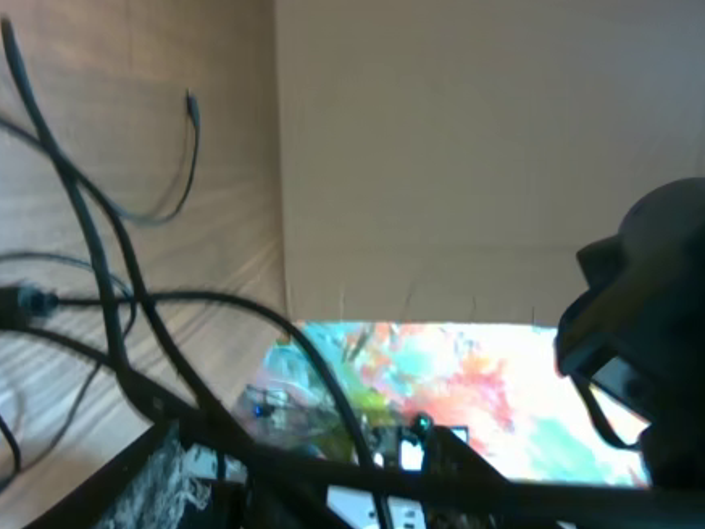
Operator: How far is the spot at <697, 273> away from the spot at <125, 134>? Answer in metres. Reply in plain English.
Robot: I get 0.398 m.
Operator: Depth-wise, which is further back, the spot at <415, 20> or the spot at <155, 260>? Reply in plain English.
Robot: The spot at <415, 20> is further.
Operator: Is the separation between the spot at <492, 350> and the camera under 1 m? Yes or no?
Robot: no
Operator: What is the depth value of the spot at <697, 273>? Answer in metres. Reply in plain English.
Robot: Roughly 0.128 m.
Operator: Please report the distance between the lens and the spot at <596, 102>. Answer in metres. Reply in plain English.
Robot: It's 0.808 m away.
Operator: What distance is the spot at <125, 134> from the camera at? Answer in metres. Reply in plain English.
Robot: Its depth is about 0.407 m.
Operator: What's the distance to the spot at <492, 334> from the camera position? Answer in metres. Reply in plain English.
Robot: Looks like 2.482 m.
